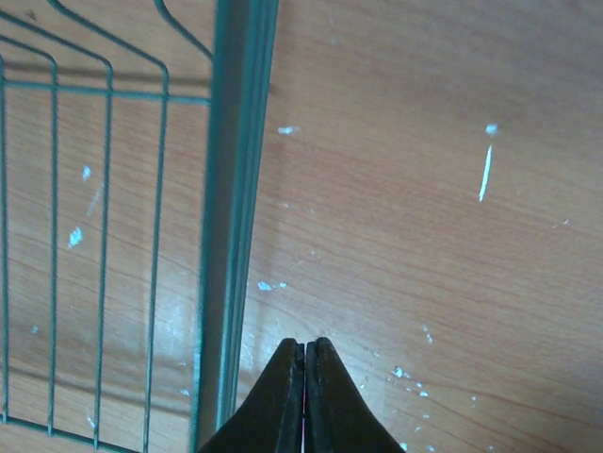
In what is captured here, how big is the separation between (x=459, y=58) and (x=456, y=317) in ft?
0.387

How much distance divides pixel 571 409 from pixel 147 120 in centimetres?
25.2

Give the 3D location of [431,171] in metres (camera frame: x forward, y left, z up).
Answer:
(0.167, -0.059, 0.024)

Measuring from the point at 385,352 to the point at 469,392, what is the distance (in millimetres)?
45

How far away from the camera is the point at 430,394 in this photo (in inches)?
7.35

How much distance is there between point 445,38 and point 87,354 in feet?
0.846

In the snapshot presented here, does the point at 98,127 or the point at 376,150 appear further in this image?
the point at 98,127

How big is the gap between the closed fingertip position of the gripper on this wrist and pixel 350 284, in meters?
0.091

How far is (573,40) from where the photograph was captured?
0.484ft

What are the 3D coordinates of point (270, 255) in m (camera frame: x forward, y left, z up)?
(0.189, 0.015, -0.016)

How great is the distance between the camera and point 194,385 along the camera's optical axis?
212 millimetres

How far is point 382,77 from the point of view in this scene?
0.536 feet

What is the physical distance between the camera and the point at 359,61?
0.538 feet

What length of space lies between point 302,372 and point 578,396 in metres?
0.170

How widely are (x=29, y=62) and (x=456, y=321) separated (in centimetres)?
25.8

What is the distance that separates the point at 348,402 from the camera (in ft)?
0.197

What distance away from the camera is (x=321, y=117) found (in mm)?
172

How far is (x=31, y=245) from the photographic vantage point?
0.216 meters

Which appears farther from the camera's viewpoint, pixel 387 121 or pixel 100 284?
pixel 100 284

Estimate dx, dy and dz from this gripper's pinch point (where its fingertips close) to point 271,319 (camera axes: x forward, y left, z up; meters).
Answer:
(0.100, 0.017, -0.017)

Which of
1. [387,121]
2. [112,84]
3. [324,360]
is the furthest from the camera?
[112,84]

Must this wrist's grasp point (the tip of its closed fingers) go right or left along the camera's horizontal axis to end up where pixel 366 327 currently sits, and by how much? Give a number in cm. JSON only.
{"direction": "right", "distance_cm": 3.1}

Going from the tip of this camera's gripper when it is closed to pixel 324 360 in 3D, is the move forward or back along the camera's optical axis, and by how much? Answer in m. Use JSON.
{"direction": "back", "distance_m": 0.021}

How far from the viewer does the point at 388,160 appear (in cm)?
17.0

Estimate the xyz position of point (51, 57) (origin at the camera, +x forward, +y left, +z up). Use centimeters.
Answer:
(19.1, 13.1, 8.8)

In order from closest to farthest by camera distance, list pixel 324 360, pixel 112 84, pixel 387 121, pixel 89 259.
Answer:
1. pixel 324 360
2. pixel 387 121
3. pixel 112 84
4. pixel 89 259
